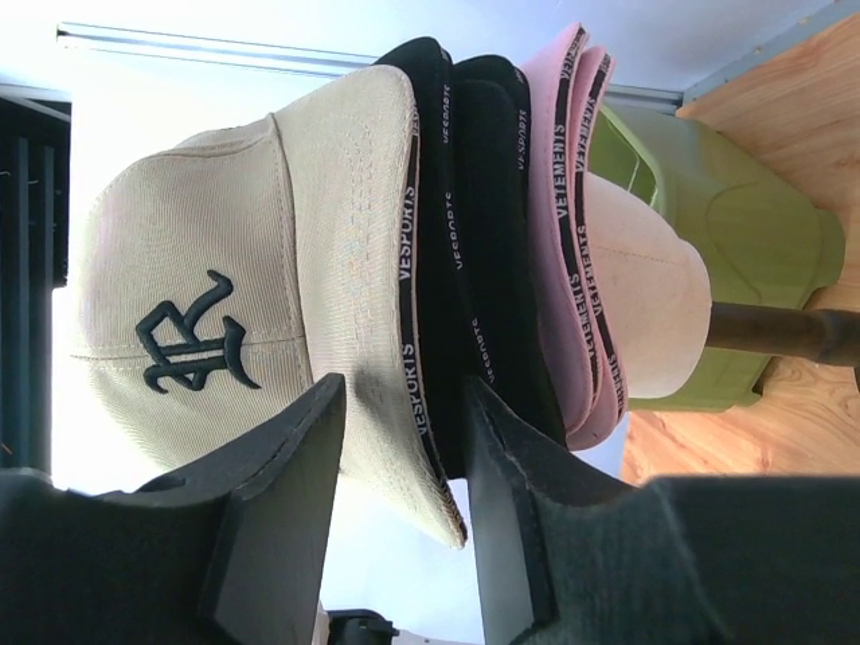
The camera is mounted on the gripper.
Operator: With x growing to the right, is centre_x minus the beige cap at 243,268's x greater than zero?
Robot: yes
Operator: To keep the part of the olive-green bin at 771,247 in view, which half of the photo should you cover, the right or left?
Robot: left
Operator: Which is safer from a crop that removes the bottom part of the photo, the brim at 347,135 or the beige cap at 243,268?
Robot: the brim
